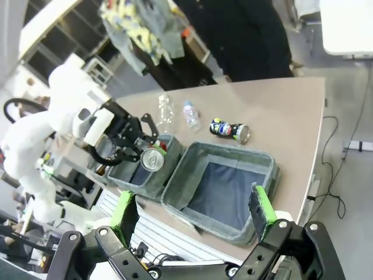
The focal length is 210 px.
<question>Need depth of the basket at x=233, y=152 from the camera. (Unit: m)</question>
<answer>~0.579m</answer>
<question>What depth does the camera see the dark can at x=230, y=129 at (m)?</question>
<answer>~0.647m</answer>
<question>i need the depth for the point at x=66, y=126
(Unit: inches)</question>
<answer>~18.1in</answer>
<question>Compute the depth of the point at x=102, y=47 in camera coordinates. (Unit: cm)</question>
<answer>~530.9cm</answer>
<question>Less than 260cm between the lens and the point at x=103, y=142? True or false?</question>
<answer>true</answer>
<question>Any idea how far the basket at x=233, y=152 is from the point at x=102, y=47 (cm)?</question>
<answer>~602.9cm</answer>
